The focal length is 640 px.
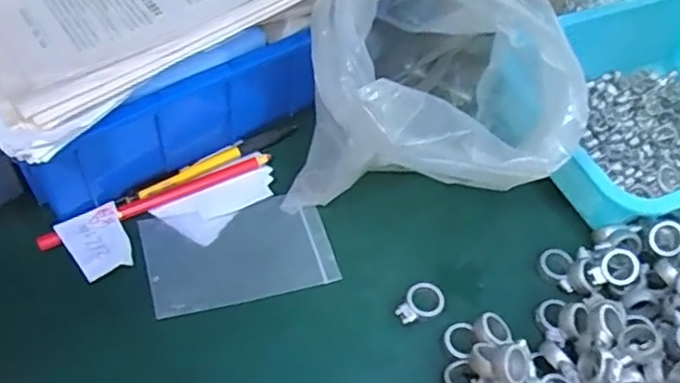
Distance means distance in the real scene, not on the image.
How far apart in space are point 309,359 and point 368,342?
42mm

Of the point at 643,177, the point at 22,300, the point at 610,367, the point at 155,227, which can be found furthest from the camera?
the point at 643,177

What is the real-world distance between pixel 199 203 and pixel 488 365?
24.0 cm

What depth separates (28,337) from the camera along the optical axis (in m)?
0.405

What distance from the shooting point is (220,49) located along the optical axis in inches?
18.31

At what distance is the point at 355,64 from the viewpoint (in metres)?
0.368

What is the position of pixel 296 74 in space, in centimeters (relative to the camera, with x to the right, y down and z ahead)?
(-3.2, -8.9, 50.2)

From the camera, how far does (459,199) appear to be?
0.508 m

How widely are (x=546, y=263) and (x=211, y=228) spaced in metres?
0.248

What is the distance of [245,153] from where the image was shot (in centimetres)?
51.9

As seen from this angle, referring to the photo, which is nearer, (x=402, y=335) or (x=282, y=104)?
(x=402, y=335)

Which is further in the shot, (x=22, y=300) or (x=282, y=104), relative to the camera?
(x=282, y=104)

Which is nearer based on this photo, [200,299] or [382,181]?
[200,299]

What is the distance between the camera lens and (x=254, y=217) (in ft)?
1.589

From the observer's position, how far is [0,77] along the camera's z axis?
42.2cm

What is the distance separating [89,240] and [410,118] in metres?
0.238

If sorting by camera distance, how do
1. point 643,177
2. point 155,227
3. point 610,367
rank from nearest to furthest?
point 610,367
point 155,227
point 643,177

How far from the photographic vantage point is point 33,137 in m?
0.388

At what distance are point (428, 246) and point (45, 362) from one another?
0.263 m

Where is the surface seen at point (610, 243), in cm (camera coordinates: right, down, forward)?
(20.1, 3.9, 46.8)

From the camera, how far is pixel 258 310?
1.425 ft

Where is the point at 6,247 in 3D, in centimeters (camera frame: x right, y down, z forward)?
(-22.4, 3.8, 44.7)

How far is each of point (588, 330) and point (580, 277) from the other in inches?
1.95
